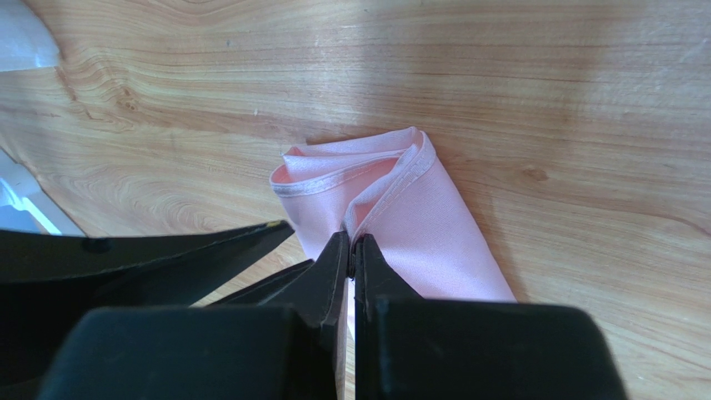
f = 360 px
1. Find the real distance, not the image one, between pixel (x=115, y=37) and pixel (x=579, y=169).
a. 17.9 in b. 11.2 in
b. 11.2 in
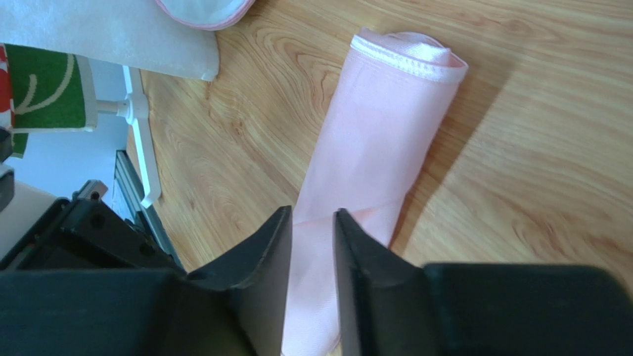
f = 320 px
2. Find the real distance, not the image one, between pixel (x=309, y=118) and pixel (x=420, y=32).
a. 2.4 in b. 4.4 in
b. 4.4 in
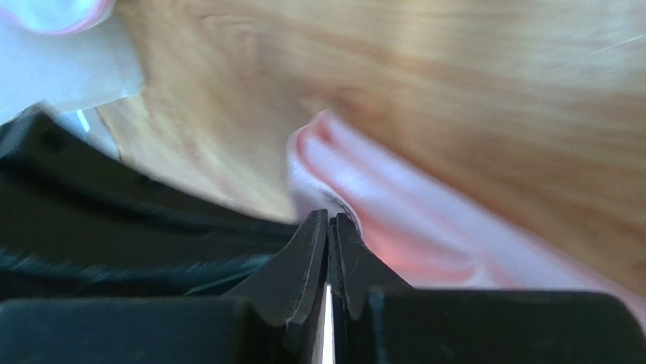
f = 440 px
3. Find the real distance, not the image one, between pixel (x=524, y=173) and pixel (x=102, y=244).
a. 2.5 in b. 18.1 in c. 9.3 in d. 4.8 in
d. 4.8 in
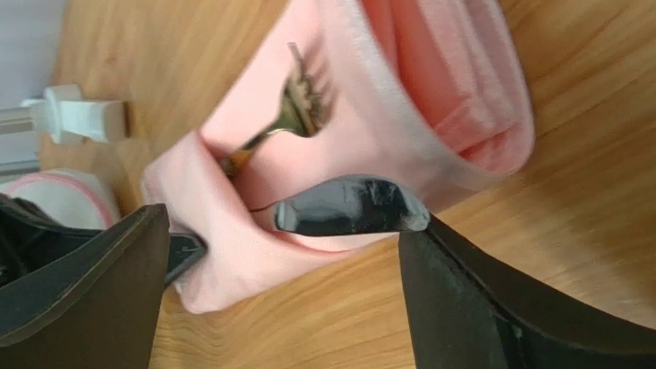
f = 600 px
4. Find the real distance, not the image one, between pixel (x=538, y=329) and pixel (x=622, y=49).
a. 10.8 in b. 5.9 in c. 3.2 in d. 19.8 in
c. 3.2 in
